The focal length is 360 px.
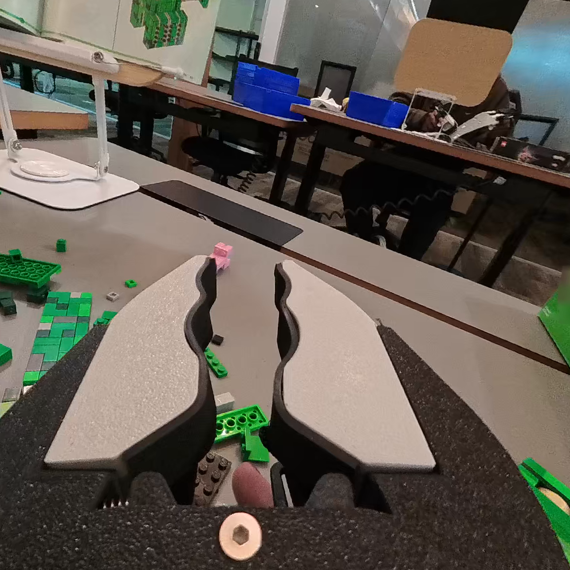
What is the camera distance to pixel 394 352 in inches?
3.51

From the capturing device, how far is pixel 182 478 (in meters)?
0.17

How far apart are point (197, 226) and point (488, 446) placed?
0.45 m

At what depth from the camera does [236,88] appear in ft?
6.23

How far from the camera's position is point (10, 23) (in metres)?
0.37

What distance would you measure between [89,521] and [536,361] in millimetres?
460

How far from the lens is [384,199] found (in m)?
1.72

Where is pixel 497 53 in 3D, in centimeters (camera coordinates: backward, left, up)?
(-132.5, -70.7, 79.6)

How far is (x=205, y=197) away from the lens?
1.915 feet

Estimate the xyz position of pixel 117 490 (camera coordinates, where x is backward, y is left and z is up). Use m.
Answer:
(-0.059, 0.030, -0.036)

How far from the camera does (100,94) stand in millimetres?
437

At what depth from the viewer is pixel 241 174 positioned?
2.34m

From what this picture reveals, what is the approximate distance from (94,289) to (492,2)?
1567 mm

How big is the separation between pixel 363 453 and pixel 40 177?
54.5 centimetres

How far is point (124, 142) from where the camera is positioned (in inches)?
83.09

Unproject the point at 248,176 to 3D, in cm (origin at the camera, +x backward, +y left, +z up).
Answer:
(-194.2, 22.2, 59.7)
